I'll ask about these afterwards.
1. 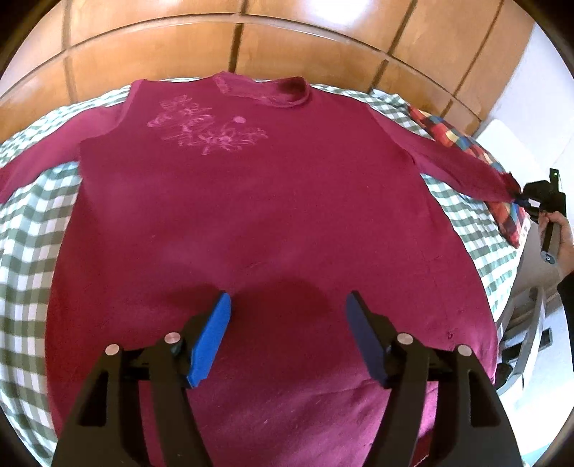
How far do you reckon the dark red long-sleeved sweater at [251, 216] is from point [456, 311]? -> 211 mm
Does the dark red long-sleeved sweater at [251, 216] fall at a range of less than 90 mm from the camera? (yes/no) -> no
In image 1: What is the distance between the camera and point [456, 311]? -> 162 mm
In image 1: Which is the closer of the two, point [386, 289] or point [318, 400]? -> point [318, 400]
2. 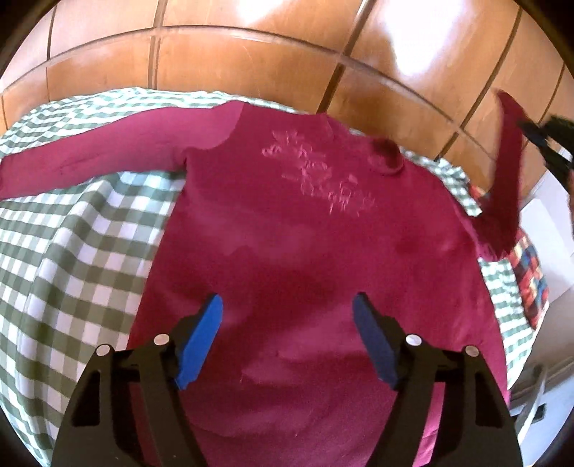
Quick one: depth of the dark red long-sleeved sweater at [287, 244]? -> 162 mm
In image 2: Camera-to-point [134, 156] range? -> 166 mm
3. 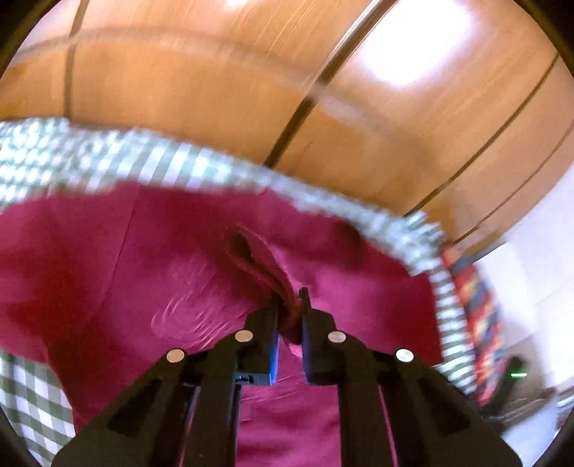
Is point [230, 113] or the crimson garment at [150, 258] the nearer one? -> the crimson garment at [150, 258]
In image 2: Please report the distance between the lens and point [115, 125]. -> 184 mm
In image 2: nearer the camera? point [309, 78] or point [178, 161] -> point [178, 161]
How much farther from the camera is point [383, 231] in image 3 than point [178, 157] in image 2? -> 200 mm
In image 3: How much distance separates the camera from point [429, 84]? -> 246 mm
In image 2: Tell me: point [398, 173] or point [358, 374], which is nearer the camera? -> point [358, 374]
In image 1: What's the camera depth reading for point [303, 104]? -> 280 mm
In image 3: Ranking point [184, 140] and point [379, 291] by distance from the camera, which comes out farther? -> point [184, 140]
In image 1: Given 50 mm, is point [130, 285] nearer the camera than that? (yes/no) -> no
